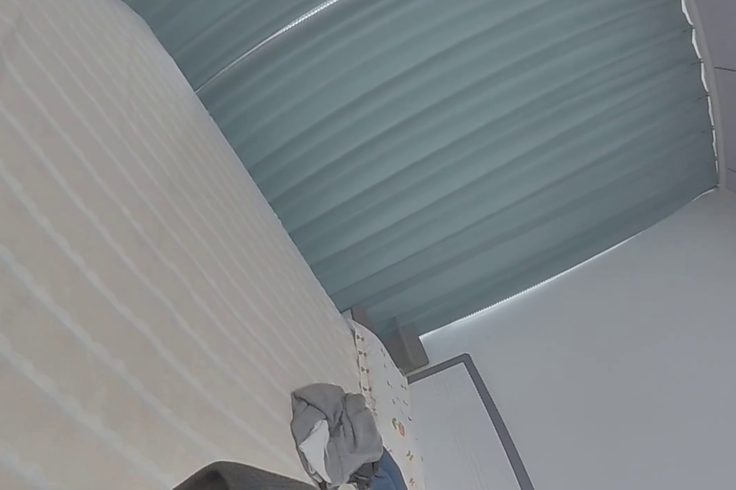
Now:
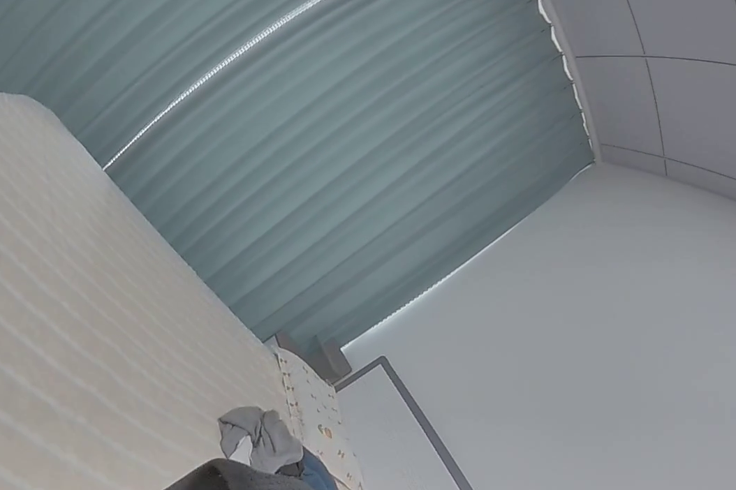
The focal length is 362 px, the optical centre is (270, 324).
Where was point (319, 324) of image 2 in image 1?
[404, 305]
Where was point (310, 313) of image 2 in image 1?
[397, 290]
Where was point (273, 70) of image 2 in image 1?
[397, 12]
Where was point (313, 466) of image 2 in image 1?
[388, 468]
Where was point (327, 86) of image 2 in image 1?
[455, 40]
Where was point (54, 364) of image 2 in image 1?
[96, 281]
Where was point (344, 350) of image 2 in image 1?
[423, 338]
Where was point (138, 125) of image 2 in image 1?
[238, 52]
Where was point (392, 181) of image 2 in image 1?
[511, 159]
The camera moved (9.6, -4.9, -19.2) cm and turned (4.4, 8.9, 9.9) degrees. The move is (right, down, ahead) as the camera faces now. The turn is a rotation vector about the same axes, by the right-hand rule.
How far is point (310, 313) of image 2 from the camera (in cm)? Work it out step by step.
In image 1: (397, 290)
Lens distortion: small
Corrected for the turn = (397, 290) rotated by (-4.4, -8.9, -9.9) degrees = (331, 303)
Shift in x = 331 - 310 = 21 px
Pixels from centre = 331 - 270 = 61 px
Depth = (focal length · move right - pixels from centre · move ahead) / shift = (362 · 9.6 - 61 · (-19.2)) / 21 = (3475.2 - (-1171.2)) / 21 = 4646.4 / 21 = 221.3 cm
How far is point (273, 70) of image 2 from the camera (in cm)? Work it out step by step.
In image 1: (397, 12)
Lens distortion: too large to triangulate
Estimated depth ≈ 149.1 cm
